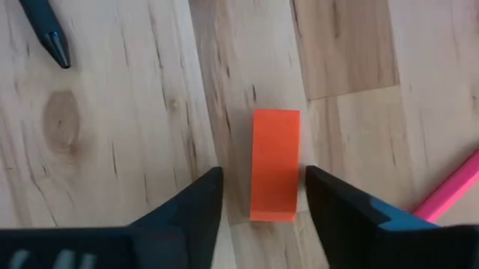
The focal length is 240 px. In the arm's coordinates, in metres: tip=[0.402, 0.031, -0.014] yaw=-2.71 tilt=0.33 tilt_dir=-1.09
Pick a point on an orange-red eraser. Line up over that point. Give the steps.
Orange-red eraser: pixel (274, 164)
Going straight down, the gripper lands at: (267, 176)
Offset right in the image ~ 0.002 m
Offset up in the image ~ 0.008 m
Image right, in the arm's axes = (cos(yaw), sin(yaw)) = (cos(-2.71), sin(-2.71)) = (-0.908, -0.418)
Image up, in the arm's axes = (-sin(yaw), cos(yaw)) = (0.418, -0.908)
Move = offset right * image right + offset up * image up = 0.002 * (-0.908, -0.418) + 0.008 * (0.418, -0.908) = (0.002, -0.008) m
New position = tip + move = (0.402, 0.031) + (0.002, -0.008) = (0.404, 0.023) m
Distance to move = sqrt(0.002**2 + (-0.008)**2) = 0.008 m
Lined up to begin with (within 0.02 m)? 0.008 < 0.02, so yes
